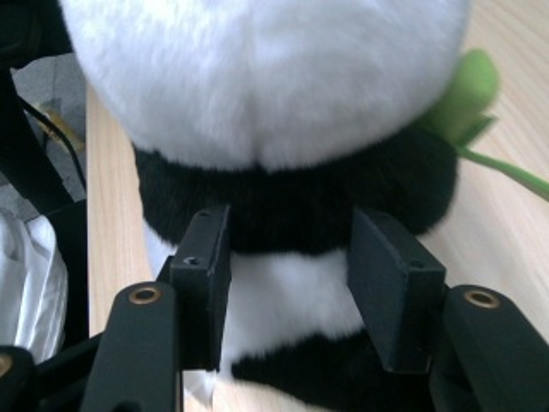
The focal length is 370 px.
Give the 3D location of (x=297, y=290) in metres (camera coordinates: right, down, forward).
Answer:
(0.007, 0.028, 0.121)

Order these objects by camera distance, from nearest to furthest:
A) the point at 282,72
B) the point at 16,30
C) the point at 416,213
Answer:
the point at 282,72
the point at 416,213
the point at 16,30

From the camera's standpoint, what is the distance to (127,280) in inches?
9.50

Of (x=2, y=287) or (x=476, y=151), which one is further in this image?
(x=2, y=287)

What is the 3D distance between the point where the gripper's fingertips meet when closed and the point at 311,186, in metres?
0.022

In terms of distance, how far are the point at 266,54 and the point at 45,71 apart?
1.796 meters

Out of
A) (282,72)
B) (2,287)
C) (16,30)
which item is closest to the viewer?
(282,72)

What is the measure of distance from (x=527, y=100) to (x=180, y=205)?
260 mm

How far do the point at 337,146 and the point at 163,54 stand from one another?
55 millimetres

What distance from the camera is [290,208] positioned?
0.411 ft

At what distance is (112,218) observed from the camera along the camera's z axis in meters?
0.268

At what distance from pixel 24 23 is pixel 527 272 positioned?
0.473 m

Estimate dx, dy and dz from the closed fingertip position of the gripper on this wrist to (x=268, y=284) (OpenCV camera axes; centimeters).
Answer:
(-0.5, 1.8, 1.7)

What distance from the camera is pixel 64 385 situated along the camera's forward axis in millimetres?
60

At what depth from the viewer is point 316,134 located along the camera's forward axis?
108 mm

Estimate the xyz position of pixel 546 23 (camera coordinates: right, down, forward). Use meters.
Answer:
(0.210, -0.141, 0.300)

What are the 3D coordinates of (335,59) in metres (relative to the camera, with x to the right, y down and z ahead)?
(0.015, -0.038, 0.097)

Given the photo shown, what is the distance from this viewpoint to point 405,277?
0.072 metres

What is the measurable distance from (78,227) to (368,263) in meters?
0.384

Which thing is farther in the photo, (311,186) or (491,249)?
(491,249)

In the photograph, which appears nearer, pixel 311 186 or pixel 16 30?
pixel 311 186

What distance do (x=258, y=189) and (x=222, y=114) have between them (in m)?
0.032

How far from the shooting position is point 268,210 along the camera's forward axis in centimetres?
12.6

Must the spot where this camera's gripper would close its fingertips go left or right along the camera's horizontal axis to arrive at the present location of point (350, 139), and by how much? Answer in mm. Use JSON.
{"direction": "right", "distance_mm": 20}

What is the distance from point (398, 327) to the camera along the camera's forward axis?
0.075m

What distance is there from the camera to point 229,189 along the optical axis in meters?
0.128

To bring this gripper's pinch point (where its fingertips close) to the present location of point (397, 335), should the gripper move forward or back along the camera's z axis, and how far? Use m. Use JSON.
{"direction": "back", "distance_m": 0.037}
